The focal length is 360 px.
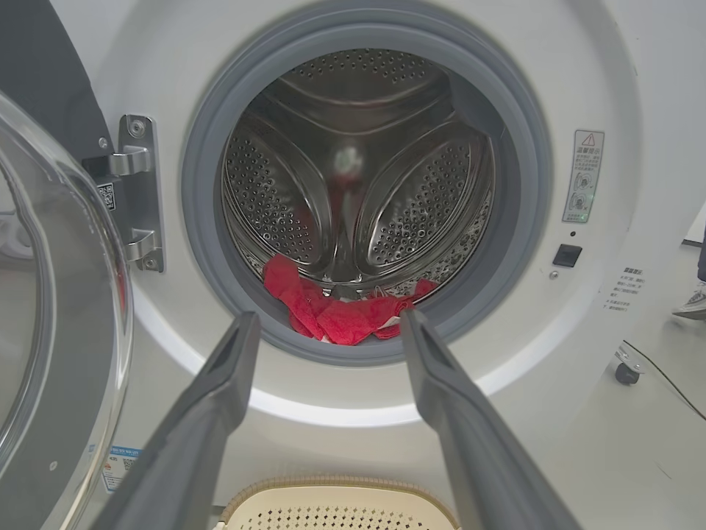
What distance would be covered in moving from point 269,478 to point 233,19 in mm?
420

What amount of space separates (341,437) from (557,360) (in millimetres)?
216

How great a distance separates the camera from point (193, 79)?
0.243 m

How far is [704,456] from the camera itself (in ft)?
2.476

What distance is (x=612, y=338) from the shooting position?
34.9cm

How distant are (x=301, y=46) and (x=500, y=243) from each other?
0.220 metres

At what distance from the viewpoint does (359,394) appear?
358 mm

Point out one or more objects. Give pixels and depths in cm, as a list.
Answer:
- clothes [344,316]: 35.7 cm
- basket [337,493]: 40.3 cm

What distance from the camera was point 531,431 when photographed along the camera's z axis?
401 millimetres

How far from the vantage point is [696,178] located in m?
0.282

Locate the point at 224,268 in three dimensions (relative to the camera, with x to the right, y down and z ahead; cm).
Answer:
(-11.5, 0.3, 31.6)

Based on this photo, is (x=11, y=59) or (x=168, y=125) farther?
(x=168, y=125)

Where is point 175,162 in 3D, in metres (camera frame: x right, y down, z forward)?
(-0.140, -0.081, 0.271)

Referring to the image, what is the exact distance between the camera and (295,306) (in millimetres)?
365

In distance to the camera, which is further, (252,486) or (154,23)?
(252,486)

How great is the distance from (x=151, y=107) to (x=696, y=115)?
1.301ft

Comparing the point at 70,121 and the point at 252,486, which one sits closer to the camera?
the point at 70,121

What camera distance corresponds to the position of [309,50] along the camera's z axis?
237mm
